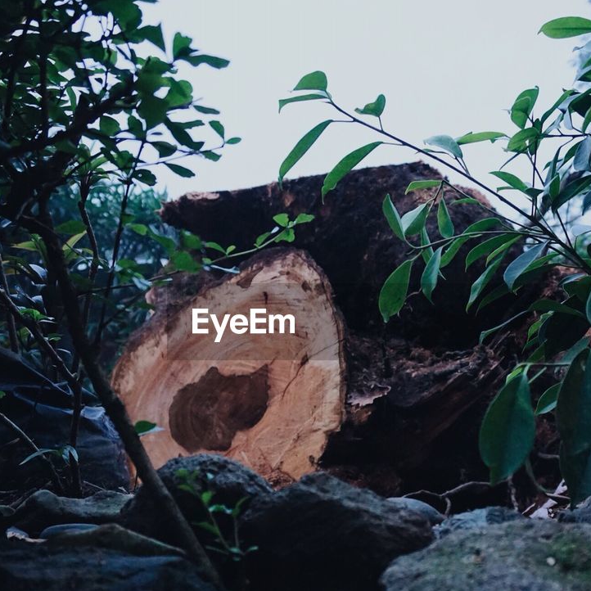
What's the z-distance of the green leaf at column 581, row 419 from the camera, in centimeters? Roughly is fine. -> Around 87 cm.
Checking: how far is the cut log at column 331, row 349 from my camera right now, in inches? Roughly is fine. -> Around 60 in.
